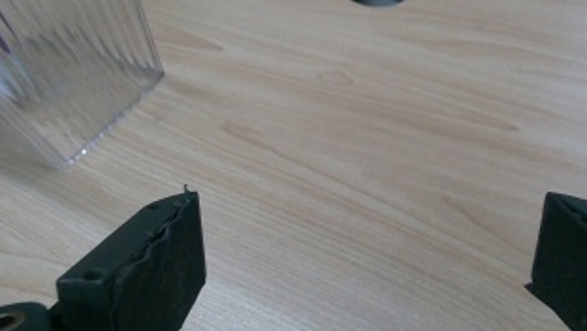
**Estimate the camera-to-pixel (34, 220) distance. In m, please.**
0.193 m.

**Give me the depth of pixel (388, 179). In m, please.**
0.192 m.

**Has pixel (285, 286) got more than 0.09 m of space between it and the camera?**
Yes.

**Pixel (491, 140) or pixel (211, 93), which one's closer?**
Pixel (491, 140).

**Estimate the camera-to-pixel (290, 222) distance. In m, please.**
0.182 m.

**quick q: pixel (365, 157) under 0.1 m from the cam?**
No.

